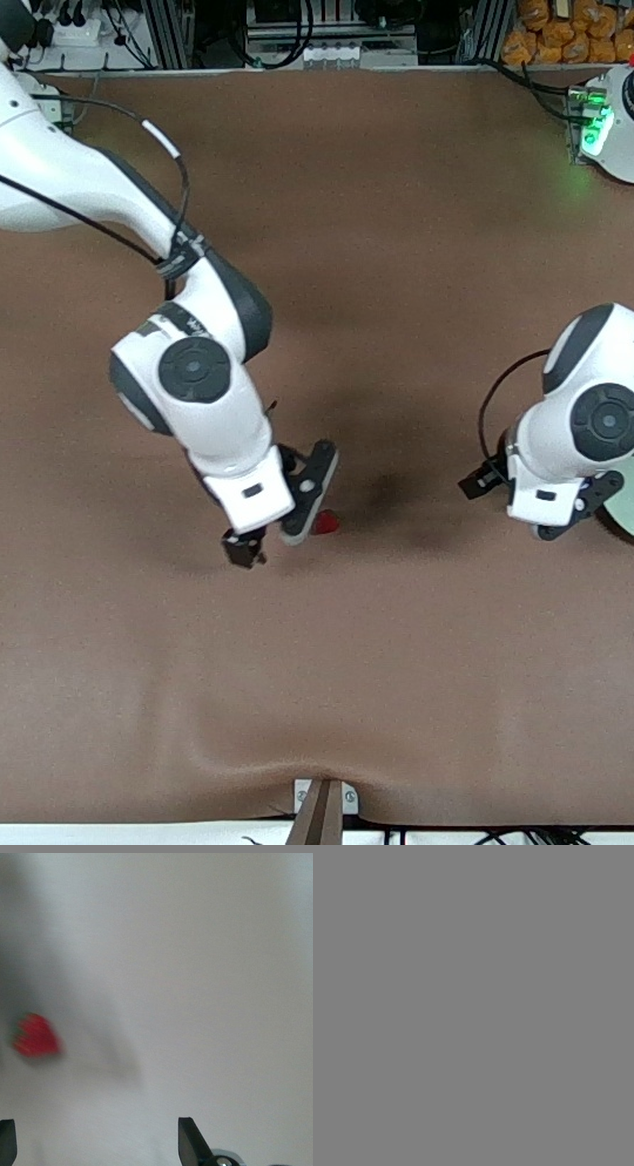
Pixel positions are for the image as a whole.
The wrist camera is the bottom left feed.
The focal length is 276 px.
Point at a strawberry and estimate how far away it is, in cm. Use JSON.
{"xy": [37, 1036], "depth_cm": 20.8}
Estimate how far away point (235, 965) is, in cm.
23.6
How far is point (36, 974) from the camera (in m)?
0.209
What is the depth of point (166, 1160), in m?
0.217
